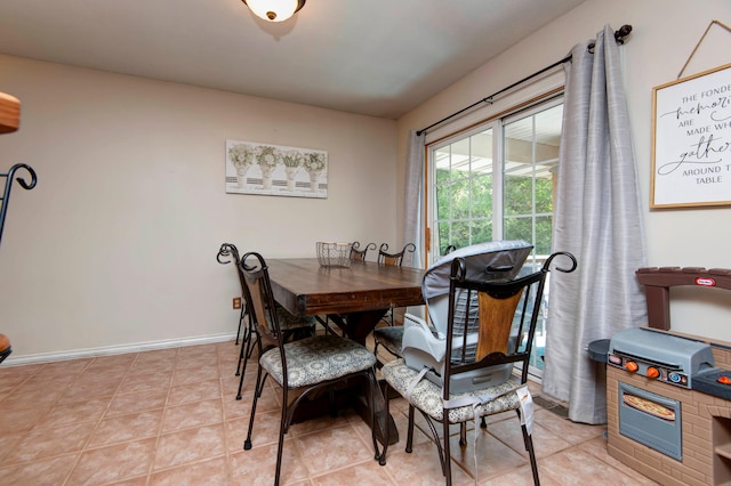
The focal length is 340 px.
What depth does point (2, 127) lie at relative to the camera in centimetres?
62

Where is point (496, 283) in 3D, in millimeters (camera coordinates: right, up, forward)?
(419, -130, 1082)

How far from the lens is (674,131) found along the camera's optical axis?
5.24 ft

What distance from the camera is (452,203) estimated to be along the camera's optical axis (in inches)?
127

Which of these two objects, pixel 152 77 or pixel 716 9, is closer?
pixel 716 9

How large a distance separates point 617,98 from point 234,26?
7.68ft

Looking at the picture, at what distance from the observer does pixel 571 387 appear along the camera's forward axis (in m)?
1.81

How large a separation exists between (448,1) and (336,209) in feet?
7.25

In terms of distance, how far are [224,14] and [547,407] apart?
10.2 feet

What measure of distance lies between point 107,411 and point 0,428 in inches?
17.9

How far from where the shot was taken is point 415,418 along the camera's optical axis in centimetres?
186

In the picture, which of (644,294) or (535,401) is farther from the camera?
(535,401)

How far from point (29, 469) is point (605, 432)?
8.64 feet

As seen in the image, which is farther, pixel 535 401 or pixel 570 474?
pixel 535 401

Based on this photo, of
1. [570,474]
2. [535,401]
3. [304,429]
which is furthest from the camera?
[535,401]

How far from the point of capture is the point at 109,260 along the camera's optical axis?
2.90 metres

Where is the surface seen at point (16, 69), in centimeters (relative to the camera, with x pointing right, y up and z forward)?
(-274, 137, 266)

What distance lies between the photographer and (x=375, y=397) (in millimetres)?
1579

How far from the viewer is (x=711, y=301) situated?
59.3 inches

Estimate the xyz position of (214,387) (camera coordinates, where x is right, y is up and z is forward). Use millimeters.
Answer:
(-1006, -960, 2246)

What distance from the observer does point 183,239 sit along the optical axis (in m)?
3.14

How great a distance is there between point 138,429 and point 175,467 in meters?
0.45

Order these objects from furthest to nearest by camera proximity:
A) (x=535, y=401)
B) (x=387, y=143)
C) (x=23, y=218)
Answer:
(x=387, y=143) > (x=23, y=218) > (x=535, y=401)
